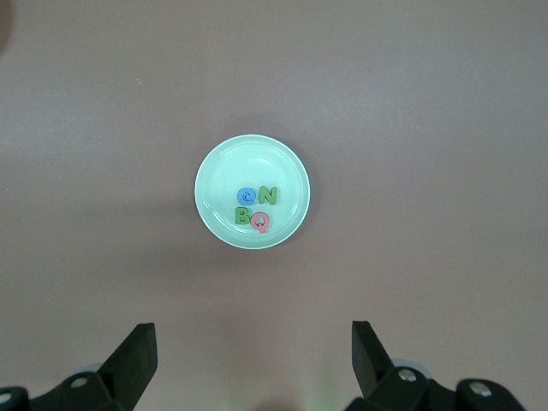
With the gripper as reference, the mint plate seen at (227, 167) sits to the left.
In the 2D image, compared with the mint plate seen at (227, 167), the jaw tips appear lower.
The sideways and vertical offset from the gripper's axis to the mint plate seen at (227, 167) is 0.071 metres to the left and 0.080 metres up.
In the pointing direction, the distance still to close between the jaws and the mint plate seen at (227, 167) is 0.433 metres.
